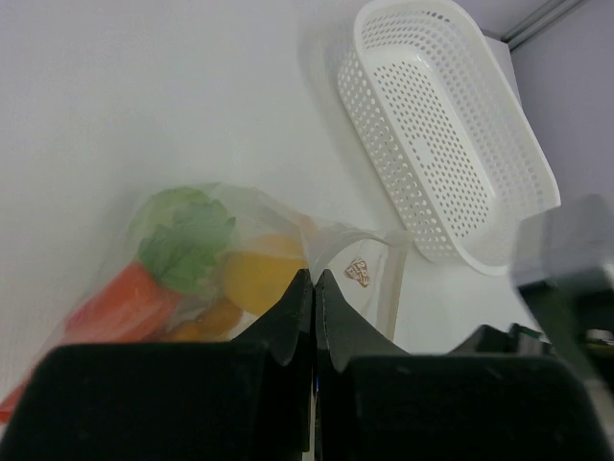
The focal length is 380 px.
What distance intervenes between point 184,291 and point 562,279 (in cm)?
25.5

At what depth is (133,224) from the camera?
13.41 inches

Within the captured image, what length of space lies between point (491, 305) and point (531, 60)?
1.630 feet

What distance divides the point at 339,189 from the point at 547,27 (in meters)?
0.562

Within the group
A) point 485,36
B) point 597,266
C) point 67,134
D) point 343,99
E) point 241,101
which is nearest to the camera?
point 597,266

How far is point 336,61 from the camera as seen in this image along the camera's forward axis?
1.627 ft

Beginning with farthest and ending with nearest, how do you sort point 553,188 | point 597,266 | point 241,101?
point 553,188
point 241,101
point 597,266

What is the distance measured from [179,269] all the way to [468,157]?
45.9 centimetres

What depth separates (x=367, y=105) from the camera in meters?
0.428

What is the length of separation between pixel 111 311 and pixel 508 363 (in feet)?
0.917

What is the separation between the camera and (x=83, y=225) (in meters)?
0.324

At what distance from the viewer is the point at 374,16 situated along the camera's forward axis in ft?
1.449

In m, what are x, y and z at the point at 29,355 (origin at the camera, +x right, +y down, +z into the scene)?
(-0.220, 0.097, 0.289)

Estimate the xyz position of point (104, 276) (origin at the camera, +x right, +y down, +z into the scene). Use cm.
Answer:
(-18.0, 3.9, 32.3)

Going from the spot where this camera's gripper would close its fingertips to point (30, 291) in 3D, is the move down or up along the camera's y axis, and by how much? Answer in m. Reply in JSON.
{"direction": "down", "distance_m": 0.029}

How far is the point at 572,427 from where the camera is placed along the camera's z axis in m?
0.030

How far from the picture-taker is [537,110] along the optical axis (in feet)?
2.283

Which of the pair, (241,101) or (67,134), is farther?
(241,101)

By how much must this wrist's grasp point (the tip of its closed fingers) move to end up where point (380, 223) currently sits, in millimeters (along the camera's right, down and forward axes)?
(85, -29, 320)

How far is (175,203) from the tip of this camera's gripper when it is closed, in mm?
240

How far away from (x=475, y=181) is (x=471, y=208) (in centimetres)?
4.8

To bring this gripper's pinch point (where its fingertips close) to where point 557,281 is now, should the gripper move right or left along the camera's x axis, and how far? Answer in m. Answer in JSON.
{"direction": "right", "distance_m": 0.059}

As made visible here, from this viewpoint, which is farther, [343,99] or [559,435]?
[343,99]

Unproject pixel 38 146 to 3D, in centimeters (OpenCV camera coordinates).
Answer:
(-23.7, -7.4, 32.2)

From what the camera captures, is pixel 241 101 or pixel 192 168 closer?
pixel 192 168

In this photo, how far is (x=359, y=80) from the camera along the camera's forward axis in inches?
16.64

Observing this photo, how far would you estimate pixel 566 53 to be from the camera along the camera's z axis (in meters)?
0.653
